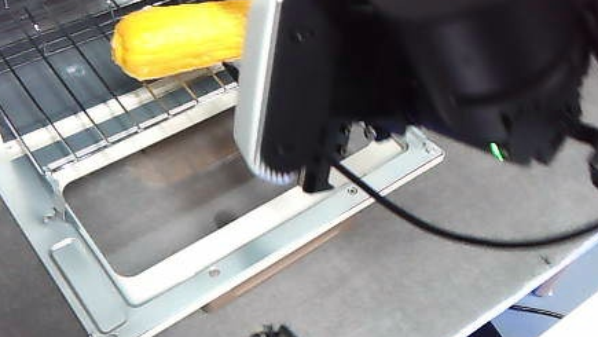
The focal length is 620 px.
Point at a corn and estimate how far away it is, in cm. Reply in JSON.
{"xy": [172, 40], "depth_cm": 40.8}
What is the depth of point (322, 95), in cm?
25.0
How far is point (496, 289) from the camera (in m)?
0.466
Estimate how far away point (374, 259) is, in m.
0.467
